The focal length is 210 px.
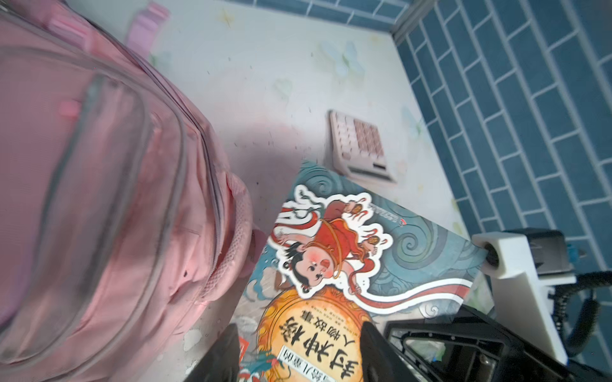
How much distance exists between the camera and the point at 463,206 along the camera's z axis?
0.59 metres

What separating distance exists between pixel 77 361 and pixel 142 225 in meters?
0.10

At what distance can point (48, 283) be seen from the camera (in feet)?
0.50

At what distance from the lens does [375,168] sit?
40.1 cm

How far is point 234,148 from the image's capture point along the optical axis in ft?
1.05

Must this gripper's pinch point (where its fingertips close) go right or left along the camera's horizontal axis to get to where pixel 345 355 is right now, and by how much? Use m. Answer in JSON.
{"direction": "right", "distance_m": 0.043}

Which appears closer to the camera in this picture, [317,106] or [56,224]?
[56,224]

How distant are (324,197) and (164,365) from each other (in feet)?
0.79

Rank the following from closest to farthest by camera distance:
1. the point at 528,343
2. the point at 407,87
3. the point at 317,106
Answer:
the point at 528,343 → the point at 317,106 → the point at 407,87

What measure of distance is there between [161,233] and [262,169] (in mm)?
173

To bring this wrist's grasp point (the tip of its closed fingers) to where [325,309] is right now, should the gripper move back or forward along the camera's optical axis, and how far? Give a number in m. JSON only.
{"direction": "forward", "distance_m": 0.092}

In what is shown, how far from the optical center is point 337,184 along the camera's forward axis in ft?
0.62

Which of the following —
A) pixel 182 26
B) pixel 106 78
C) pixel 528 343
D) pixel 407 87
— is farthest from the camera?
pixel 407 87

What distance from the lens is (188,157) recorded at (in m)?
0.22

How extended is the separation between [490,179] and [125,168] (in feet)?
2.36

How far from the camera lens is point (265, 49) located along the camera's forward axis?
1.268 ft

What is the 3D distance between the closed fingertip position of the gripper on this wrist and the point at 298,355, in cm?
11.8

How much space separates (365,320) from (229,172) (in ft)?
0.65

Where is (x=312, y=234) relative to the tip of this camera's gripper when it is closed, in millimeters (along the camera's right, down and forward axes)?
(14, -29, 94)

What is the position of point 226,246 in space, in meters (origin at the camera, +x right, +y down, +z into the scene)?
(-0.076, 0.038, 0.229)

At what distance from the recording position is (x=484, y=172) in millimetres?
537

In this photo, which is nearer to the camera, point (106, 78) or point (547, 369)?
point (547, 369)

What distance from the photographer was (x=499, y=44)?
47.0 centimetres

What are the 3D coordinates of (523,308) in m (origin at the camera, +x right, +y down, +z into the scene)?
(0.176, 0.072, 0.166)

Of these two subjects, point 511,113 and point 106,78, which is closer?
point 106,78

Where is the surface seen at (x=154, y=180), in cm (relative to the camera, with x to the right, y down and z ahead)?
(-13.1, -2.4, 19.7)

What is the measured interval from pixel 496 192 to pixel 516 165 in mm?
68
